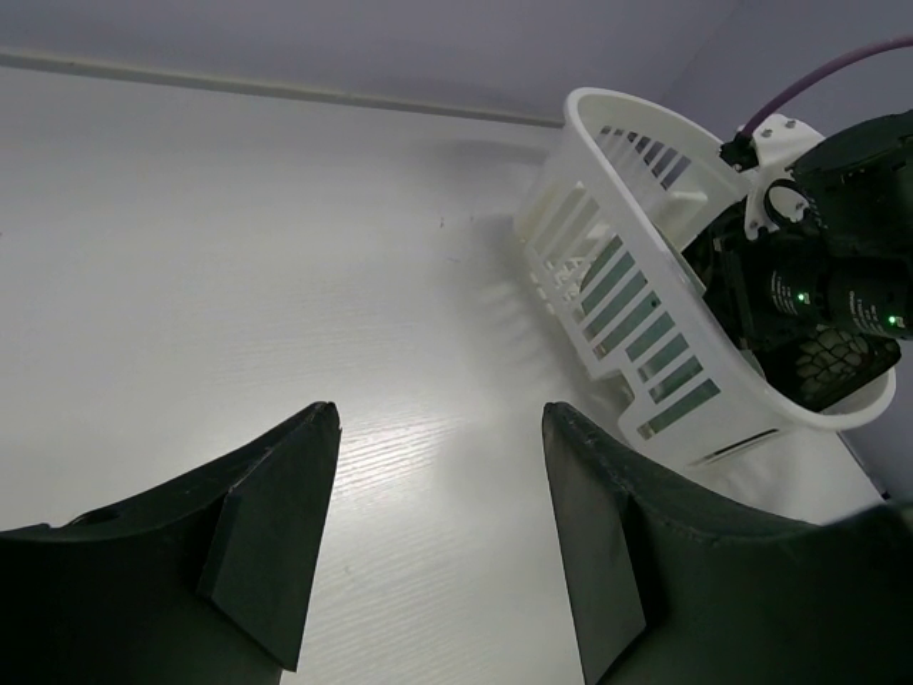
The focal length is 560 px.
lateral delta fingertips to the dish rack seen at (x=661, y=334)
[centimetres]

Maybe 17.0 cm to the right.

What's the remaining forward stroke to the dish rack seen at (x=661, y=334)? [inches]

8.4 in.

